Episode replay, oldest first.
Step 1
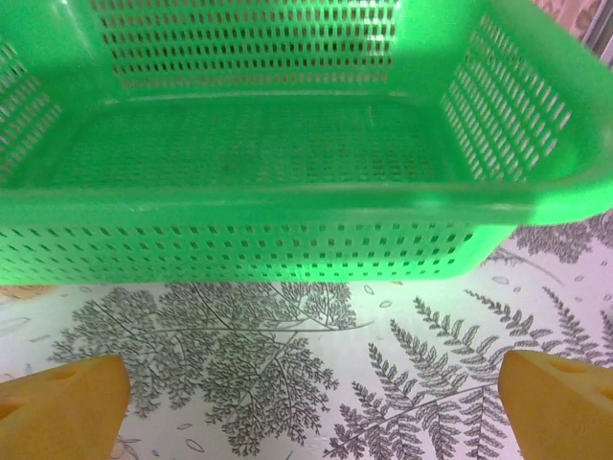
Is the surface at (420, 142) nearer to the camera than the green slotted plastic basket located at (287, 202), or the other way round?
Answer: green slotted plastic basket located at (287, 202)
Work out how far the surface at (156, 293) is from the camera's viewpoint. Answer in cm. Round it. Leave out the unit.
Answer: 21
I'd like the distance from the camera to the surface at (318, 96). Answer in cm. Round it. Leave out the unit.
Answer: 33
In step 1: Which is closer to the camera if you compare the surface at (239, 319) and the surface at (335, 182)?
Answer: surface at (239, 319)
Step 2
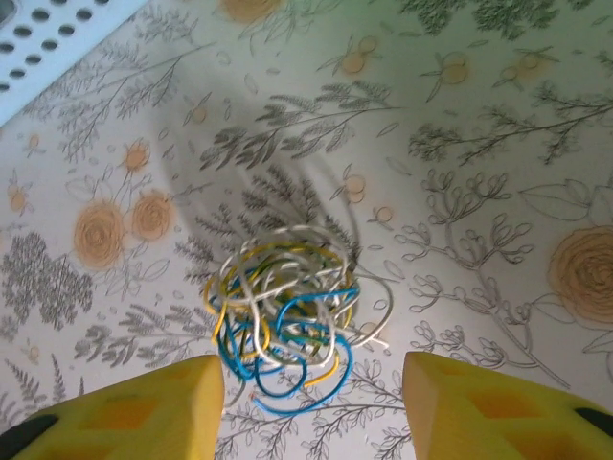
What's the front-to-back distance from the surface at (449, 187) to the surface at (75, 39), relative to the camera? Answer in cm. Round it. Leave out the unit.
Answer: 6
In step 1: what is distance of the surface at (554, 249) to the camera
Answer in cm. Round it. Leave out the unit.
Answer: 22
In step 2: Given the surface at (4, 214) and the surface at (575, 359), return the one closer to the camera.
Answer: surface at (575, 359)
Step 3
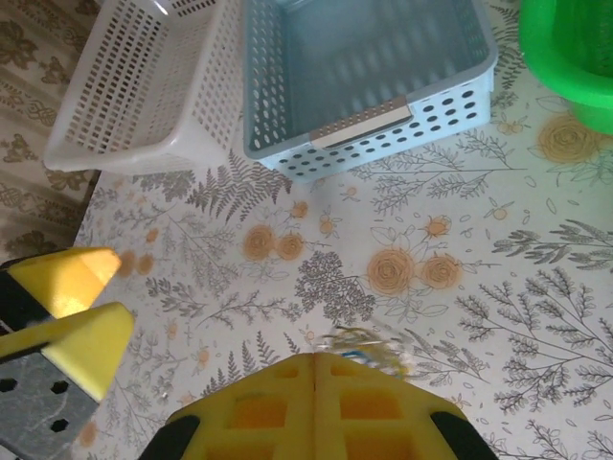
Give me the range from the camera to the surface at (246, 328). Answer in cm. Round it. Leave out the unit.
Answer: 37
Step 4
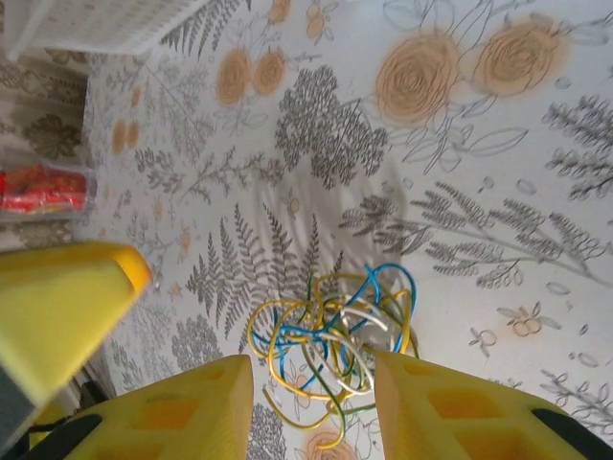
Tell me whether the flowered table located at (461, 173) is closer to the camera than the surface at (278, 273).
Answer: Yes.
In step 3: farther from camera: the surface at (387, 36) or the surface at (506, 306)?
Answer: surface at (387, 36)
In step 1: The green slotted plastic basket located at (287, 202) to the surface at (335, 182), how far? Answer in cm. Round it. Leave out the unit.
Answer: 15
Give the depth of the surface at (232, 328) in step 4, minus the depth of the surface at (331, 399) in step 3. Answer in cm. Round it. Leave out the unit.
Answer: 18
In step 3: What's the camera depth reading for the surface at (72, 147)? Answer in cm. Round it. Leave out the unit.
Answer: 49
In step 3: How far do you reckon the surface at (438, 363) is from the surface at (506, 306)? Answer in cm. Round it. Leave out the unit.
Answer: 7
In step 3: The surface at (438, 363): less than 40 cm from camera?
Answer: Yes.
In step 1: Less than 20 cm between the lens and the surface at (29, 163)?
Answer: No.
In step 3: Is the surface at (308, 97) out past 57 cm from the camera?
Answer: No.
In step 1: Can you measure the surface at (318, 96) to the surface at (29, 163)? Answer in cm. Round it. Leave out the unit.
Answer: 23
